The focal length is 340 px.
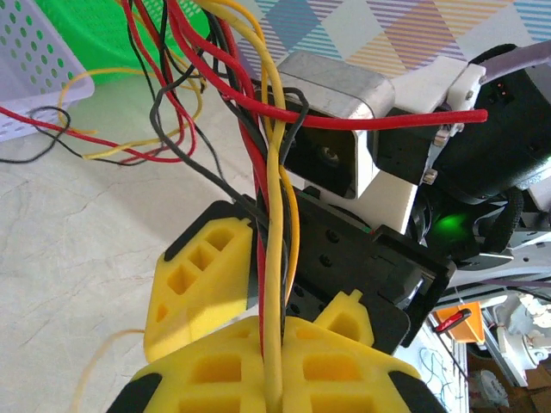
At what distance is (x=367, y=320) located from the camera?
0.12 m

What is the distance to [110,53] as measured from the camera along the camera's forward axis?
1.065ft

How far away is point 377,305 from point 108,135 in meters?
0.38

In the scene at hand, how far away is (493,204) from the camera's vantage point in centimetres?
20.0

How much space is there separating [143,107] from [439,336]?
859 mm

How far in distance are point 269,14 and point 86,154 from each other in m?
0.51

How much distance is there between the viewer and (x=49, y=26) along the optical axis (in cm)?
30.5

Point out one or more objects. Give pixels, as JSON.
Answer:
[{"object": "cables", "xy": [275, 258]}]

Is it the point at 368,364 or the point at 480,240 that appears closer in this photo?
the point at 368,364

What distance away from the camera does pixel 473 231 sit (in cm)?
21.3

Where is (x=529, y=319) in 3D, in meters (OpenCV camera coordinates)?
(0.832, 0.361, 1.077)

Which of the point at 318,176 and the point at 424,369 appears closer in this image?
the point at 318,176

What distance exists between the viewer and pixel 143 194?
402 millimetres

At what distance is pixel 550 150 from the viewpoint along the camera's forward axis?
0.14 metres

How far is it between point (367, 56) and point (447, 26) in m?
0.14

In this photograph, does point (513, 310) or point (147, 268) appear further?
point (513, 310)

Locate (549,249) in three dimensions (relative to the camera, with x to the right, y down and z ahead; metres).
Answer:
(0.302, 0.045, 0.362)

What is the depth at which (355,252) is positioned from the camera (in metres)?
0.14
